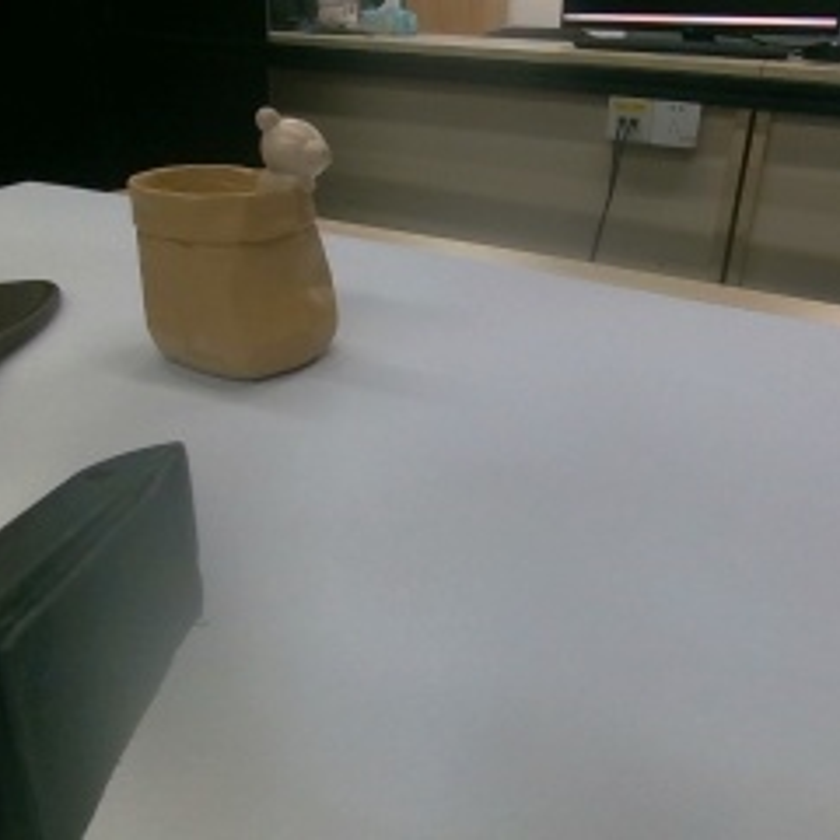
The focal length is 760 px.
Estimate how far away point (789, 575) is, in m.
0.223
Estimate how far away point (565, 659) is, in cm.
19.2
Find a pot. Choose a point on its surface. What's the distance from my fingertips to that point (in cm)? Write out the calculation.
Where the fingertips would meet: pixel (545, 464), depth ~ 11.2 cm
Pot: pixel (232, 267), depth ~ 30.1 cm
Ahead = object depth - fingertip depth = 30.1 - 11.2 = 18.9 cm
Right of the fingertips ~ -10.9 cm
Down from the fingertips ~ -6.7 cm
Total distance = sqrt(ahead**2 + right**2 + down**2) = sqrt(18.9**2 + (-10.9)**2 + (-6.7)**2) = 22.8 cm
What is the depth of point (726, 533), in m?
0.238
